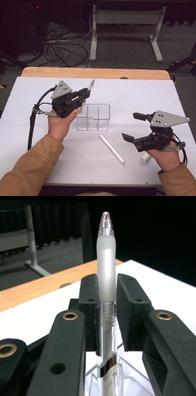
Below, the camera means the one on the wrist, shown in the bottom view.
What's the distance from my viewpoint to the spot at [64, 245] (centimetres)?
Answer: 253.7 cm
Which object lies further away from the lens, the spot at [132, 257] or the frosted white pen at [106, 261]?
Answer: The spot at [132, 257]
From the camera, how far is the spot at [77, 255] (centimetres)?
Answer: 227.6 cm
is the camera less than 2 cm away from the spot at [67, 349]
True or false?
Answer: False
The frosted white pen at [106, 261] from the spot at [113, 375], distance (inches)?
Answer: 2.4 in
